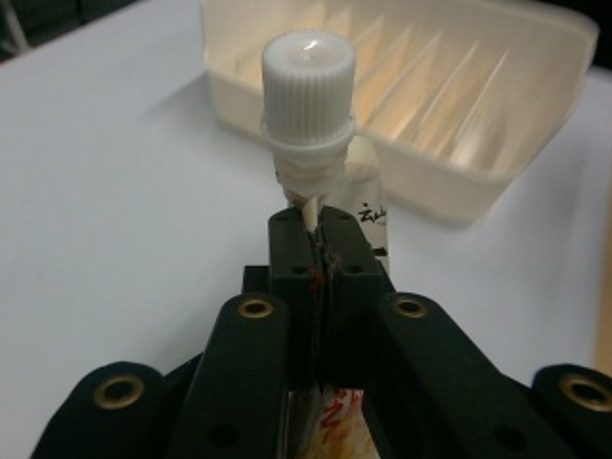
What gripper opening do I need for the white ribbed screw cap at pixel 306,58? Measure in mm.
15

